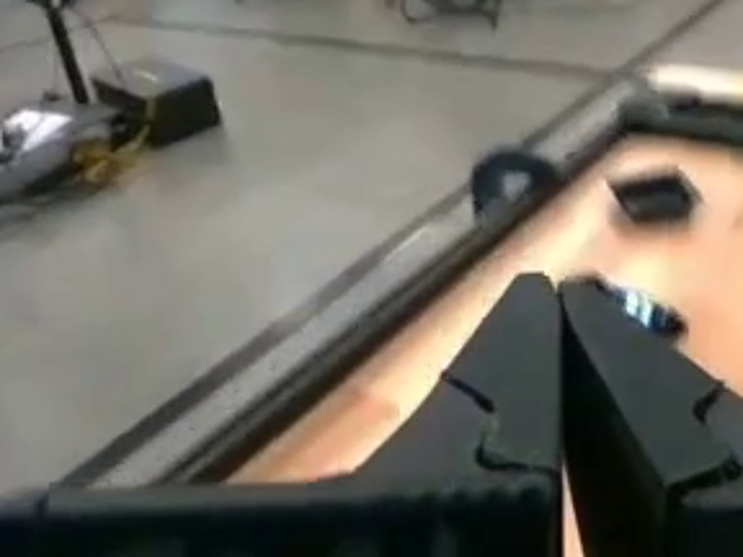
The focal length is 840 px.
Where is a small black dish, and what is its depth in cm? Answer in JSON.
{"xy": [656, 197], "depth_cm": 64.9}
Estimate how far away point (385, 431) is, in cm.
46.7
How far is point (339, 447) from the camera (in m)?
0.461
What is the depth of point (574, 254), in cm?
61.3
